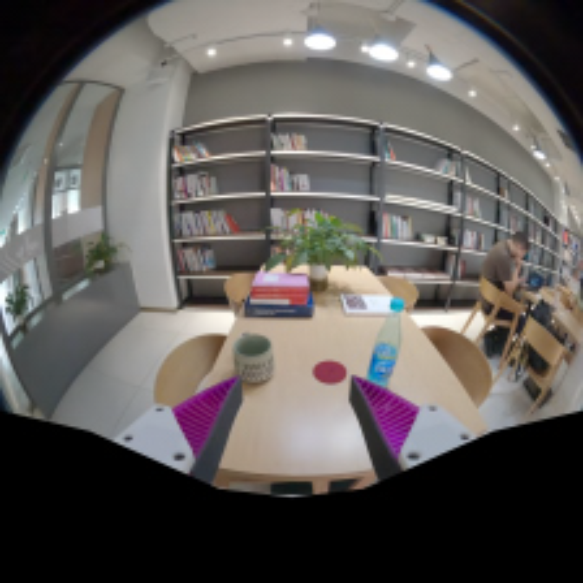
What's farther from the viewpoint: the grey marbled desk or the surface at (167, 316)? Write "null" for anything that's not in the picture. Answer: null
Point to the dark red coaster. Write "null" for anything that's not in the picture. Answer: (329, 370)
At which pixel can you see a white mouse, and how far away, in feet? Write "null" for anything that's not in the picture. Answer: null
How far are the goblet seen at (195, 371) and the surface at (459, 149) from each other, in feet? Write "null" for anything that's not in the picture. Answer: null
Determine the distance from the surface at (454, 165) to the grey cup seen at (253, 360). [feet]
Write "null" for anything that's not in the picture. Answer: 9.4
